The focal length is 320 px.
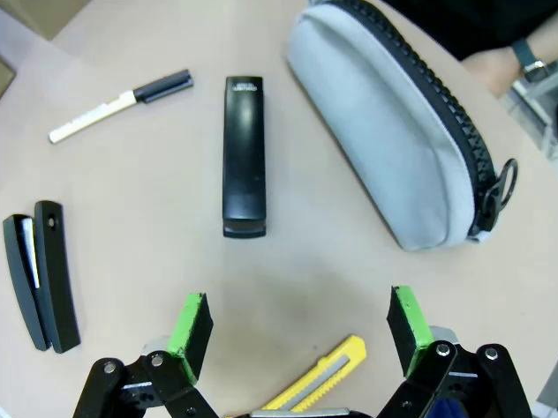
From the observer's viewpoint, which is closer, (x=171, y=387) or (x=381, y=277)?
(x=171, y=387)

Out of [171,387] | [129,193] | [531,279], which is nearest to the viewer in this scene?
[171,387]

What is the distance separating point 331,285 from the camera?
24.5 centimetres

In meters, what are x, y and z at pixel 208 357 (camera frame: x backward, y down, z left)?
(-0.228, 0.115, 0.055)

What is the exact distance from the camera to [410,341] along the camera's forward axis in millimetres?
102

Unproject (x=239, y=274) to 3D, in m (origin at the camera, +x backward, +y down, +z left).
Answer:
(-0.239, 0.050, 0.030)

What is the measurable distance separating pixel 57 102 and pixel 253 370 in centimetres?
29.3

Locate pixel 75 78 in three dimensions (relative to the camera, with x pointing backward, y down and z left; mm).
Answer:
(-243, -123, 191)

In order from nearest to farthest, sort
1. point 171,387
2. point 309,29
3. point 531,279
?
point 171,387, point 309,29, point 531,279

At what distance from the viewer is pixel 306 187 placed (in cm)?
25.2

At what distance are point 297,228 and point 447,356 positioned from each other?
0.562ft

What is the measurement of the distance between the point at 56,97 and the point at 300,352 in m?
0.314

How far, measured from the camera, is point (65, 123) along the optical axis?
238 millimetres

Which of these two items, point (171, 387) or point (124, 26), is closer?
point (171, 387)

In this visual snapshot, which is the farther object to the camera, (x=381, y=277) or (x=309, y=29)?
(x=381, y=277)

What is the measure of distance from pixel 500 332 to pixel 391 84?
0.870 ft

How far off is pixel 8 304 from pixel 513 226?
50.0cm

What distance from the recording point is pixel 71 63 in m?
0.244

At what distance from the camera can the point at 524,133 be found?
0.947 ft

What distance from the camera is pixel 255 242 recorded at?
0.243 m

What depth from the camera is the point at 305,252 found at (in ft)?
0.807

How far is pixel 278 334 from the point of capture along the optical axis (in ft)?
0.774

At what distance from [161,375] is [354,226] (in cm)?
19.6
